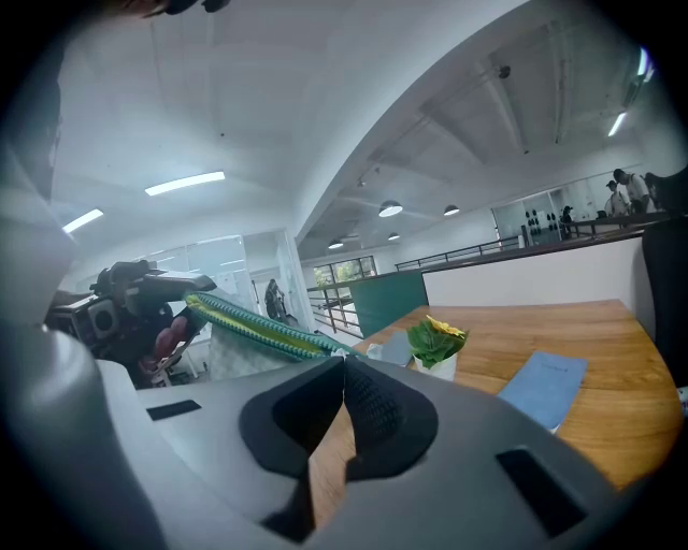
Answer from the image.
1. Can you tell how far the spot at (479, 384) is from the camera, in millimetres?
266
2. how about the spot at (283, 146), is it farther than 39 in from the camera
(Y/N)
Y
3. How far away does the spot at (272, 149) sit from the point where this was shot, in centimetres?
219
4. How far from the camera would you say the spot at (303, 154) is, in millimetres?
2155
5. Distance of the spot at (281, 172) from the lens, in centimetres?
273
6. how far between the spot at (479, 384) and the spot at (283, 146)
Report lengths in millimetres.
3415
